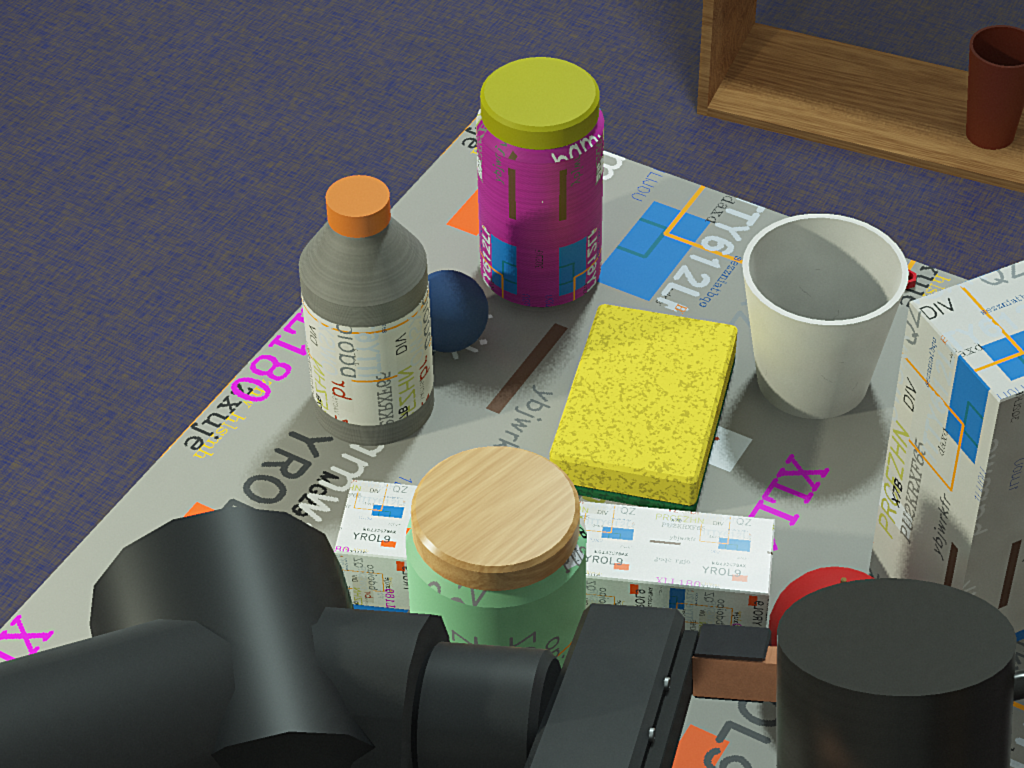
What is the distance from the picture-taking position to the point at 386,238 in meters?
1.085

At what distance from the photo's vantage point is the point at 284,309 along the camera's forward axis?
2222mm

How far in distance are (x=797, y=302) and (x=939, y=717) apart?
468 millimetres

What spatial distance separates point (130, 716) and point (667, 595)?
35.8 cm

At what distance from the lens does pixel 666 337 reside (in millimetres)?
1170

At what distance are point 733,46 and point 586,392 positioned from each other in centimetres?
137.4

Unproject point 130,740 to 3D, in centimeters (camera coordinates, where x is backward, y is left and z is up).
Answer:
(-74.1, 12.3, -11.5)

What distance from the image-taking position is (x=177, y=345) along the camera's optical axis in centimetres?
218.9

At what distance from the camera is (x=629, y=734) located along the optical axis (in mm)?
783

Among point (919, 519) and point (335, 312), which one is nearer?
point (919, 519)

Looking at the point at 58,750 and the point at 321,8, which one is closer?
the point at 58,750

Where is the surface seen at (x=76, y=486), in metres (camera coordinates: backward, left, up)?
(-2.063, 0.391, -0.092)

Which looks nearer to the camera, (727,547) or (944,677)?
(944,677)

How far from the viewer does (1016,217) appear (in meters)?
2.303

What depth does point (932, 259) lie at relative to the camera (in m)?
2.261

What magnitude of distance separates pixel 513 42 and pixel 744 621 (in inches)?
60.92

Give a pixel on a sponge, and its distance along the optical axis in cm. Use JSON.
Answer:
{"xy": [645, 407], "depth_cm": 113.5}

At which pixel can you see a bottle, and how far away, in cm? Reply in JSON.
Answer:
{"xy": [367, 318], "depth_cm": 109.2}

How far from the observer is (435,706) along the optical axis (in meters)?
0.799
